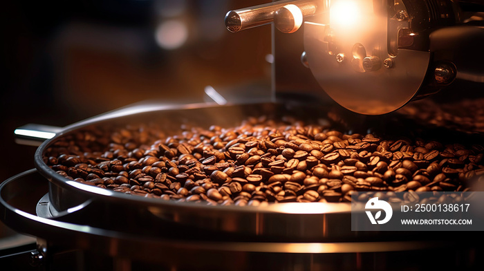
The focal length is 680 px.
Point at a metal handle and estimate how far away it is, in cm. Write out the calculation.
Location: (34, 134)
Opposite edges: (15, 137), (61, 129)
Span in pixels = sqrt((61 - 15)**2 + (137 - 129)**2) = 47 px
Physical span ~ 4.0 cm
Depth = focal length * physical span / span in pixels = 680 * 4.0 / 47 = 57.9 cm
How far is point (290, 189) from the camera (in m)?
0.440
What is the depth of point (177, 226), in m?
0.399
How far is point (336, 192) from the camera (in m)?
0.430
